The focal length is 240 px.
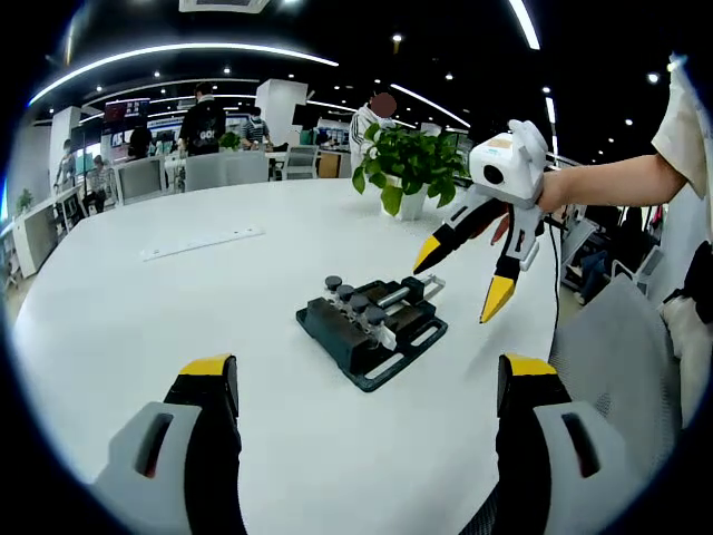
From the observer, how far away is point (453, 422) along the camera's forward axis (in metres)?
0.167

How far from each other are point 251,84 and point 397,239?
247.34 inches

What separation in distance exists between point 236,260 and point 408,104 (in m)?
6.338

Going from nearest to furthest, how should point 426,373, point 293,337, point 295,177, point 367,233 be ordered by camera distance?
point 426,373 < point 293,337 < point 367,233 < point 295,177

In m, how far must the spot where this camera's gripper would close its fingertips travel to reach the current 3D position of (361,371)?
0.113

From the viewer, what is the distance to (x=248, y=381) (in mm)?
184

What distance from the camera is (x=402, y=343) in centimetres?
25.5

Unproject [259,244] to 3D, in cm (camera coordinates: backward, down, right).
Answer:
(-44.7, -2.2, -21.4)

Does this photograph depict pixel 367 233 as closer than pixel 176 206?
Yes

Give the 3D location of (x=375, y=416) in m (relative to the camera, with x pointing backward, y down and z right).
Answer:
(-0.174, 0.144, 0.011)

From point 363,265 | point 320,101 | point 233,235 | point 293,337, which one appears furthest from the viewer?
point 320,101

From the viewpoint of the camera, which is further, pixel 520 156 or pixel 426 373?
pixel 426 373

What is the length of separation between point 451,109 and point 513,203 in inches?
253.62

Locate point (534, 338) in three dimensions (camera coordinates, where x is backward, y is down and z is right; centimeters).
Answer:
(-27.7, 12.9, 26.5)

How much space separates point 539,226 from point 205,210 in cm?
81.1

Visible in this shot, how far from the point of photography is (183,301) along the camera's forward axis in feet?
0.843

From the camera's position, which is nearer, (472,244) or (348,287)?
(348,287)

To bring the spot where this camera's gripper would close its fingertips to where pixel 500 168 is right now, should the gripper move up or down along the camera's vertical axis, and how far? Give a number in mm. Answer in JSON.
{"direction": "up", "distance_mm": 140}

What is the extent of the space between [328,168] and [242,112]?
3.165m

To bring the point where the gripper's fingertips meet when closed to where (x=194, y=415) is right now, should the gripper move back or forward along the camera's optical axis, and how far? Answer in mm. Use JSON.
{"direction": "back", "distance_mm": 68}

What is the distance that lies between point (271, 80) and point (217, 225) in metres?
5.420

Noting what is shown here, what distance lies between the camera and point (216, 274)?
0.331m

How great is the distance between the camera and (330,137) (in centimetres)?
559.3

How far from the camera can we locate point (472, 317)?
1.050ft

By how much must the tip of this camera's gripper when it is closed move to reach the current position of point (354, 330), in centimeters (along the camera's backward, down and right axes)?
(-9.8, 1.2, -1.2)

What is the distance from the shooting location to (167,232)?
438 mm

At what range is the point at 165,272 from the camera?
11.97 inches
